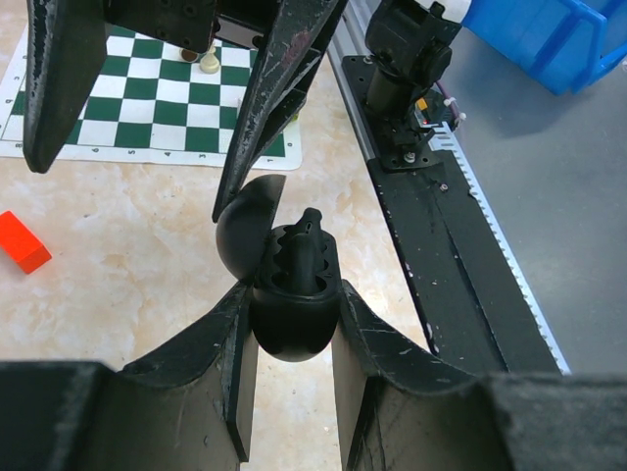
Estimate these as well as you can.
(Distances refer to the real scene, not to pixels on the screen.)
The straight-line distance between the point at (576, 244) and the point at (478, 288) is 15.3 centimetres.
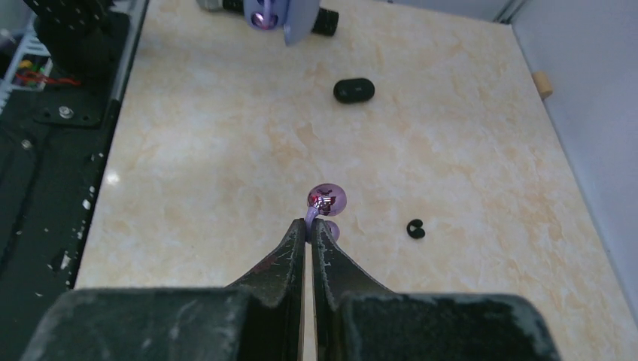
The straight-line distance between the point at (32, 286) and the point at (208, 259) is 16.4 centimetres.
